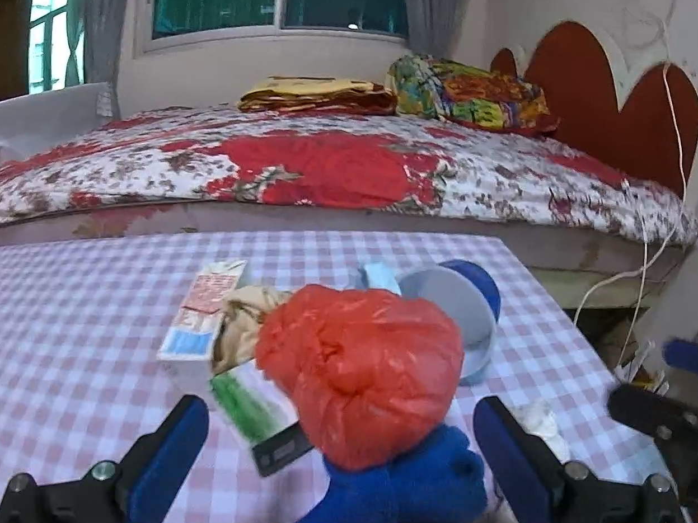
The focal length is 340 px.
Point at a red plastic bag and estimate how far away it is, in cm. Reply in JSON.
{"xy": [368, 365], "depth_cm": 12.9}
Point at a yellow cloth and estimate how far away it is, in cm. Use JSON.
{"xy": [246, 307], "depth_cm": 21.3}
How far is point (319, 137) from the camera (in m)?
0.532
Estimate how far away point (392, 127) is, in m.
0.735
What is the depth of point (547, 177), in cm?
51.3
